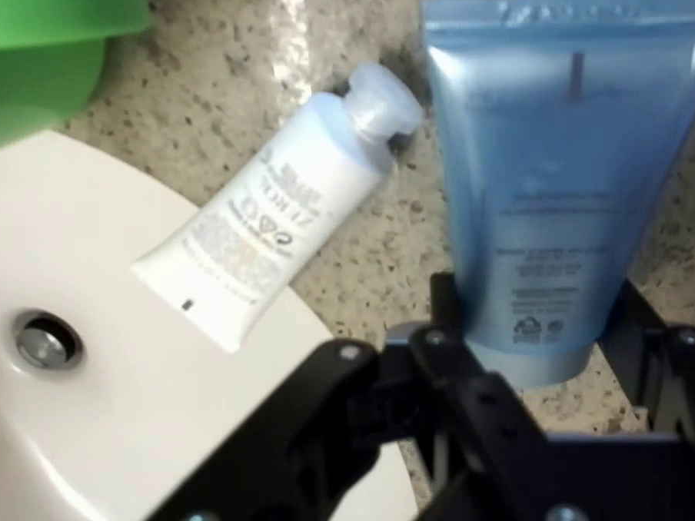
(1) In a horizontally flipped copy of this photo, is the white tube to the left or right of the green mug? Return JSON.
Solution: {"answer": "left"}
(2) Suppose the white tube gets flicked horizontally so it crosses the whole picture before leaving. Does it go left or right? Return JSON.
Solution: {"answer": "right"}
(3) To bring the camera into contact with one of the white tube or the green mug, which needs less travel? Return JSON.
Solution: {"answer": "the green mug"}
(4) If a photographer sorted just the white tube and the green mug into near and far layers, would the white tube go in the foreground or the background? Return JSON.
Solution: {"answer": "the background"}
(5) After a quarter turn clockwise of the image, which of the white tube or the green mug lies closer to the right edge? Return JSON.
Solution: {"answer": "the green mug"}
(6) When the green mug is dragged toward the photo's centre, which side of it trails, right or left? Return JSON.
Solution: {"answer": "left"}
